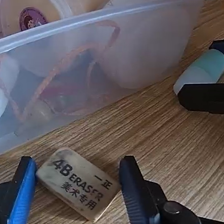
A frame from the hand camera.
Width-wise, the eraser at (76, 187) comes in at one inch.
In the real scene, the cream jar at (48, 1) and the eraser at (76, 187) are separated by four inches, point to point.
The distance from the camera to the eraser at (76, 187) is four inches.
